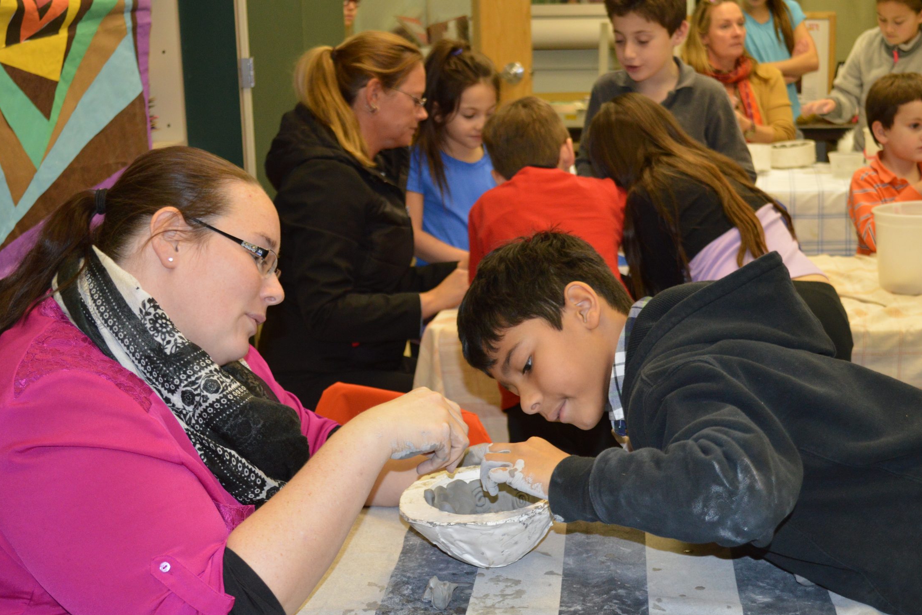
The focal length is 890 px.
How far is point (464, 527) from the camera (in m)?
1.154
